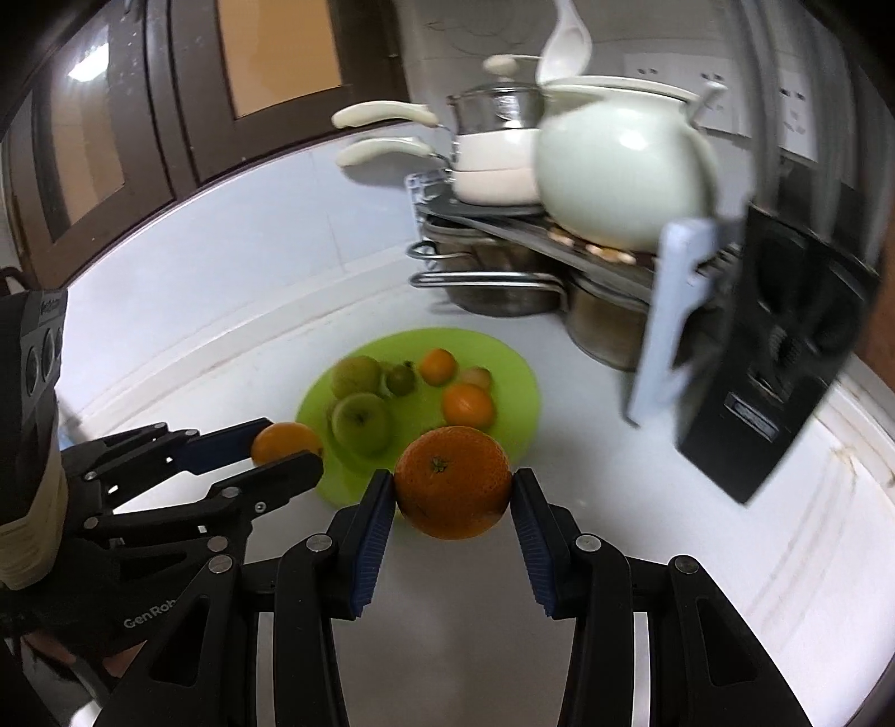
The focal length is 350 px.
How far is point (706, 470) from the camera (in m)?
0.209
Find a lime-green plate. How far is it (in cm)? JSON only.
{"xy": [414, 415], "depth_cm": 30.5}
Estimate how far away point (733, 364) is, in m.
0.171
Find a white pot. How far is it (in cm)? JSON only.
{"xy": [626, 163], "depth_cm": 16.1}
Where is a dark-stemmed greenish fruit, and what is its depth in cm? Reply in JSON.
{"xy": [362, 423], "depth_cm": 25.2}
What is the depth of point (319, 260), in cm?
45.9
